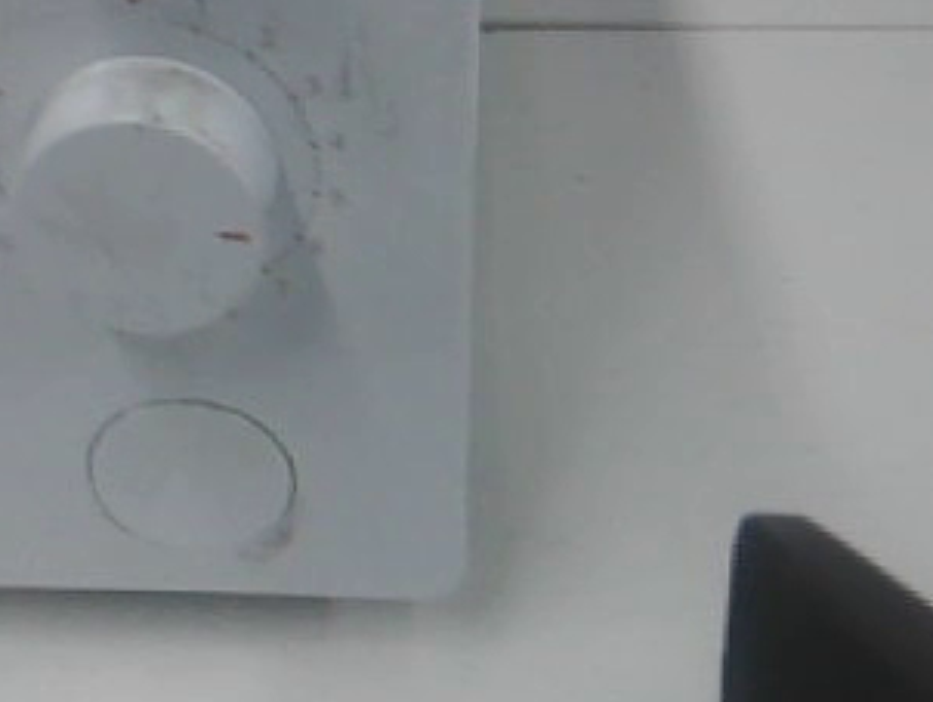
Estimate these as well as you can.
Q: If this photo were flipped upside down, would the button at (196, 474) appear above the timer knob?
A: Yes
Q: Suppose the gripper picks items starting from the bottom of the frame and working up. Which of the button at (196, 474) or the timer knob does it pick second?
A: The timer knob
